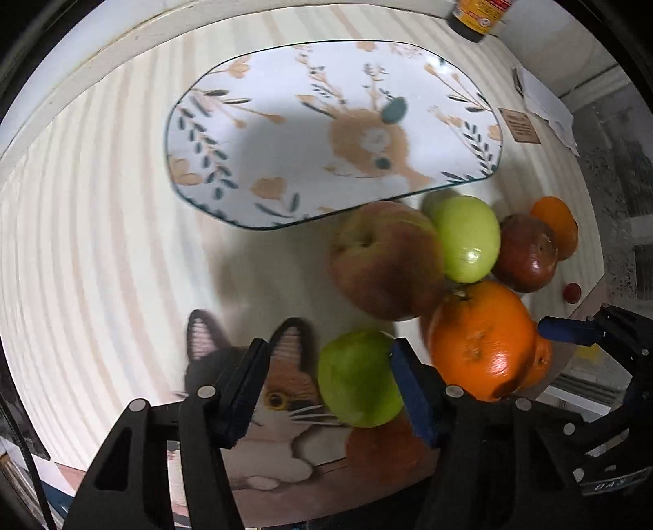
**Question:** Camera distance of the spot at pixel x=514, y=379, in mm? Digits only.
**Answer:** 107

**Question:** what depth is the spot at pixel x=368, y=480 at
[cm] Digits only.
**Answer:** 15.7

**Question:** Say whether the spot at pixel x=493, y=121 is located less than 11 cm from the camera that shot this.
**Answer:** No.

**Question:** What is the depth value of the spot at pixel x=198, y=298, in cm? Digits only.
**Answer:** 14.3

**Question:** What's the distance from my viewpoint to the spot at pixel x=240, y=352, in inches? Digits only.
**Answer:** 5.7

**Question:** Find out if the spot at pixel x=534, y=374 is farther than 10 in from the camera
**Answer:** No.

